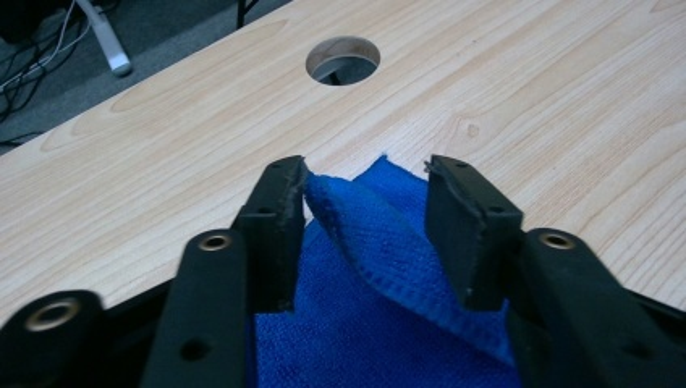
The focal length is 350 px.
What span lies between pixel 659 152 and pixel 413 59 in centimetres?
14.2

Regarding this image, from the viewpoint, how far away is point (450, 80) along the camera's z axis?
0.704ft

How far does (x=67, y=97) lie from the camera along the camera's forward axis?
1289 mm

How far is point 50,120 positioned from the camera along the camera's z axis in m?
1.232

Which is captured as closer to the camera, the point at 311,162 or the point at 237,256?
the point at 237,256

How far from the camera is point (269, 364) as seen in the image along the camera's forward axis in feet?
0.465

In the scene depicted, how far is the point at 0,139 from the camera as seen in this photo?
1203mm

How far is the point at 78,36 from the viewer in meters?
1.485

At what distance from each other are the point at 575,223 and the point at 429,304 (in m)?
0.098

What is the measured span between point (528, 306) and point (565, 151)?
140mm

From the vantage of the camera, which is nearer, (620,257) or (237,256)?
(237,256)

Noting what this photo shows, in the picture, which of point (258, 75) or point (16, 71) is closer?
point (258, 75)

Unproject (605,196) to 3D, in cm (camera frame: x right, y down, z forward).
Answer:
(12.4, 0.1, 16.5)

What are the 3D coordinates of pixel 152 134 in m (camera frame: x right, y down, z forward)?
(-0.119, -0.037, 0.218)

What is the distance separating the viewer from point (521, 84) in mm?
206

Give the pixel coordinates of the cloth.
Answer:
(381, 235)

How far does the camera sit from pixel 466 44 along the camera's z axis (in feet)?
0.753

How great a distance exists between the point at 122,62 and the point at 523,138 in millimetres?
1539
